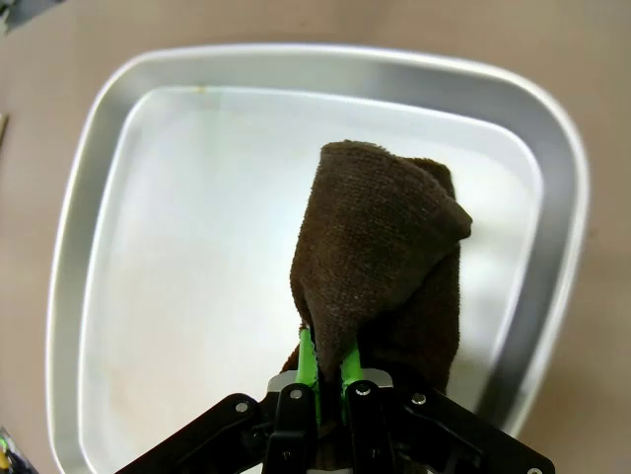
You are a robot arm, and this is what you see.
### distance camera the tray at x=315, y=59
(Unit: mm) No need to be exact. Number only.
163

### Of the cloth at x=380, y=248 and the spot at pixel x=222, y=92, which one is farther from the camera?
spot at pixel x=222, y=92

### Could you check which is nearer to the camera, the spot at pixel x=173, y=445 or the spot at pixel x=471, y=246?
spot at pixel x=173, y=445

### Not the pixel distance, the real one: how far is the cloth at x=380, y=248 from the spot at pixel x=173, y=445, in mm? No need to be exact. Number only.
85

